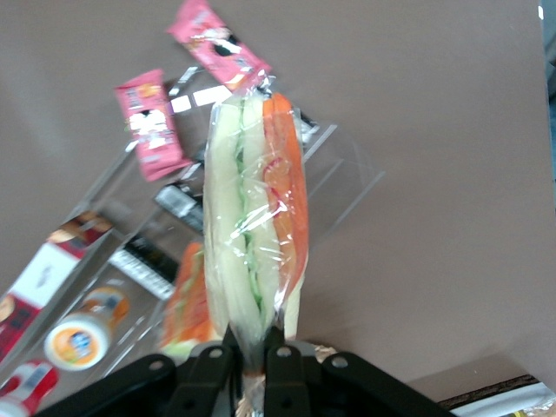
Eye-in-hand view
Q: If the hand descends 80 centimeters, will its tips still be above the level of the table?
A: Nope.
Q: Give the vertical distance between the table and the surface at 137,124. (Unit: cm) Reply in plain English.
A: It's 6.8 centimeters up.
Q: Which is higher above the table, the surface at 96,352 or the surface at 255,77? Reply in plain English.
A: The surface at 96,352 is higher.
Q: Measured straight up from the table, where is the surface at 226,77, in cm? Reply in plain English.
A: Its height is 6.5 centimeters.
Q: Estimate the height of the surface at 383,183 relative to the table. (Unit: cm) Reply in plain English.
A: It's 0.0 centimeters up.
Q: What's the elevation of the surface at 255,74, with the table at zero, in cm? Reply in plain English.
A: Its height is 6.3 centimeters.
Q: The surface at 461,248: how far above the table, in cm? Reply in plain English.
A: It's 0.0 centimeters up.
